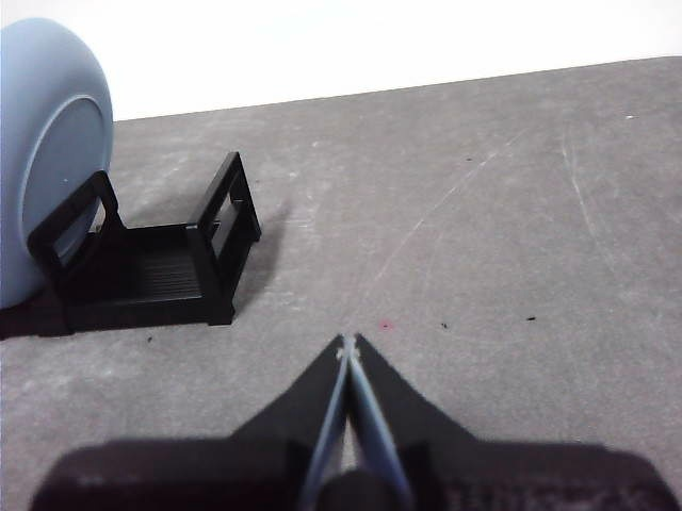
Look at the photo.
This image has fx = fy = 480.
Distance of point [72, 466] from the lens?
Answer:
53 mm
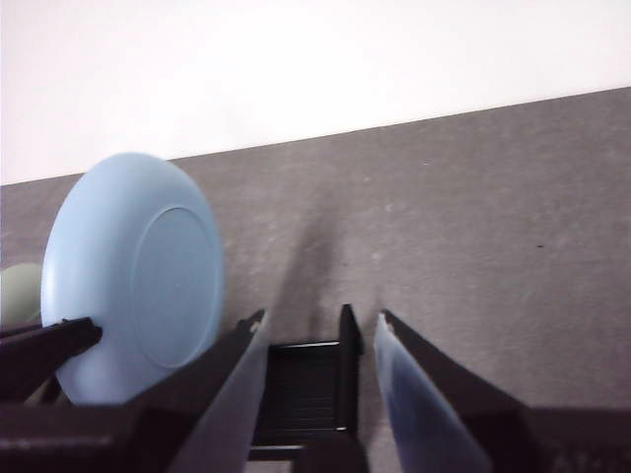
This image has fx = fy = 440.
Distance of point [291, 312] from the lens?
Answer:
530 mm
